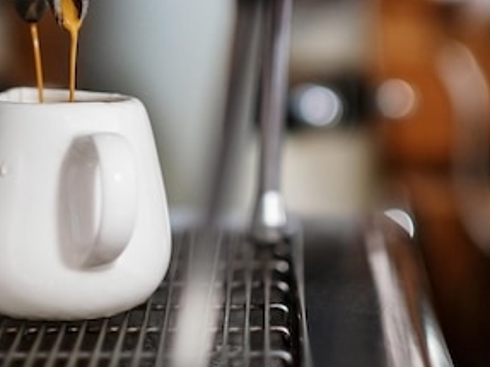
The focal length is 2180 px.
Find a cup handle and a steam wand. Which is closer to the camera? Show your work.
Cup handle: at (103, 197), depth ~ 71.4 cm
Steam wand: at (275, 94), depth ~ 90.1 cm
Comparison: 71.4 < 90.1
Closer to the camera: cup handle
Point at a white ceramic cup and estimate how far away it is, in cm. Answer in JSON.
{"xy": [60, 205], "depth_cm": 73.0}
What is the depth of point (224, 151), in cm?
69.5
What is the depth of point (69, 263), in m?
0.731
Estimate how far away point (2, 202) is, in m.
0.736
